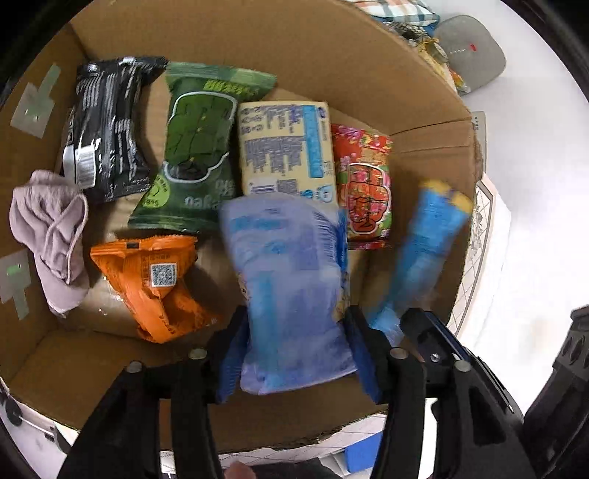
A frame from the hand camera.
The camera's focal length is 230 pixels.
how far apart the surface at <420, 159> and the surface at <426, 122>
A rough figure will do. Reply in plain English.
Somewhere around 4 cm.

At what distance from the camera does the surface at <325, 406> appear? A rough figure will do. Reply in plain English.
It's roughly 14 cm from the lens.

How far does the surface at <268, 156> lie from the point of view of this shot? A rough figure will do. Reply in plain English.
The surface at <268, 156> sits about 13 cm away.

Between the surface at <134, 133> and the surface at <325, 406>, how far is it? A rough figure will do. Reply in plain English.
Roughly 24 cm in a straight line.

